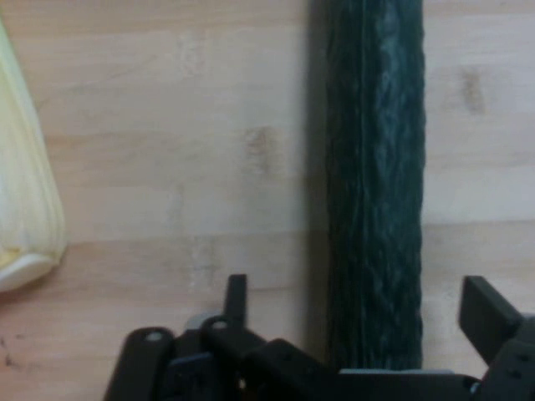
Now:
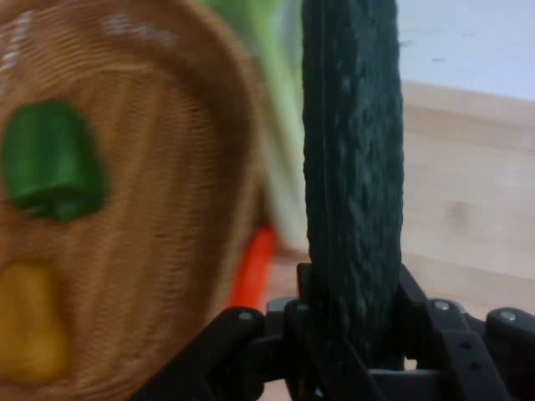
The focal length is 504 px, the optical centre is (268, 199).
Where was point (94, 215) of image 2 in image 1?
out of view
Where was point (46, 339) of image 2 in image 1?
out of view
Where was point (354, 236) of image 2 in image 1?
moved
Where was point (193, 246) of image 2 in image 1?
out of view
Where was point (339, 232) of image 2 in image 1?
moved
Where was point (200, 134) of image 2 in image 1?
out of view
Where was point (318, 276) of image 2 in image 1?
moved
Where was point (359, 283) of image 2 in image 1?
moved
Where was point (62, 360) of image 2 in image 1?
out of view
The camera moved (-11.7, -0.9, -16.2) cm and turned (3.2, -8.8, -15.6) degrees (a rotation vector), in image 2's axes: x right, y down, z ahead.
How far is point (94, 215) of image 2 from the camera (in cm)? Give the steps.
Same point in image 1: out of view, so can't triangulate
Estimated depth ≈ 41.0 cm
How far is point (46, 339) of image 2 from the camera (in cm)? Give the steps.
Same point in image 1: out of view, so can't triangulate
Estimated depth ≈ 36.6 cm
